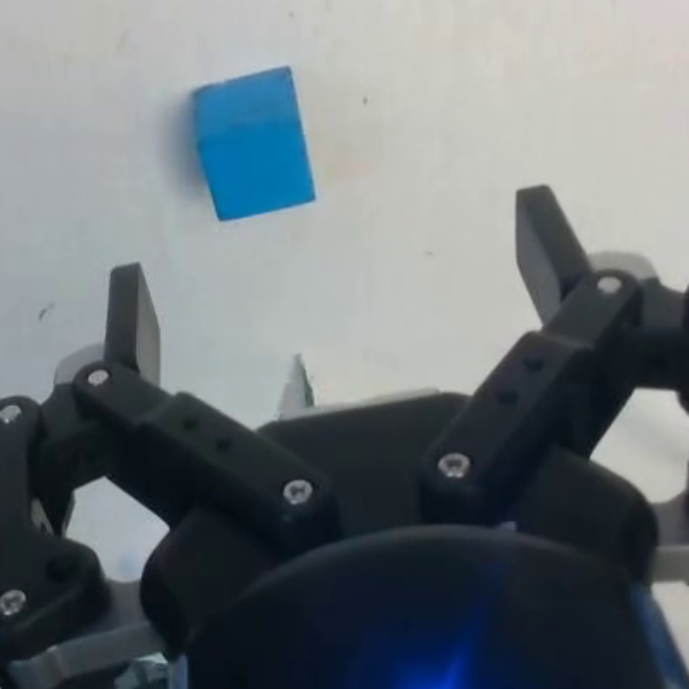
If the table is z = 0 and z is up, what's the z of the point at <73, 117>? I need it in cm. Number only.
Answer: 0.0
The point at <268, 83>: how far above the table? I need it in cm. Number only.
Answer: 1.6
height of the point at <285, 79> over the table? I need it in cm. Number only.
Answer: 1.6
